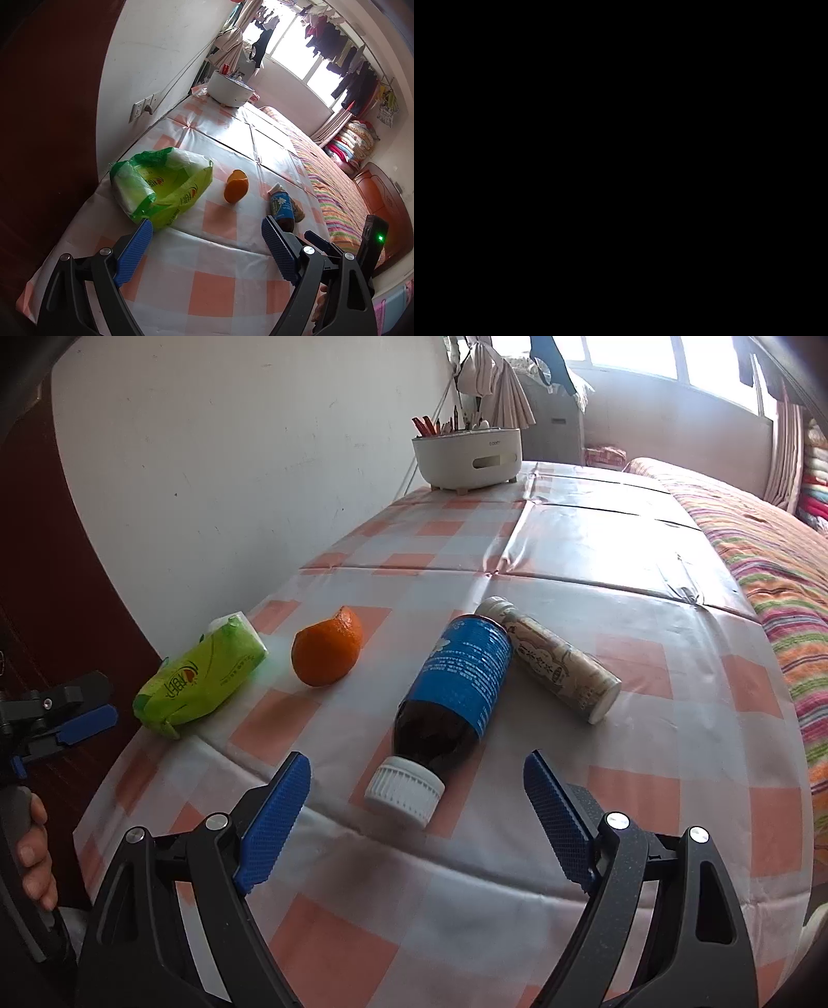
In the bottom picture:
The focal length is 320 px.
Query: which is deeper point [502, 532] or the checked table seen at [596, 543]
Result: Point [502, 532] is the more distant one.
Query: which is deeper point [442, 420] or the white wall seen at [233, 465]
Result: Point [442, 420] is the more distant one.
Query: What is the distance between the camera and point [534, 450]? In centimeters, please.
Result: 149.5cm from the camera.
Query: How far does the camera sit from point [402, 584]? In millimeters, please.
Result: Approximately 305mm.
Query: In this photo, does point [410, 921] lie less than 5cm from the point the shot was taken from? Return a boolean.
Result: False
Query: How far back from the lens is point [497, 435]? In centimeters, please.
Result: It's about 44.2cm away.
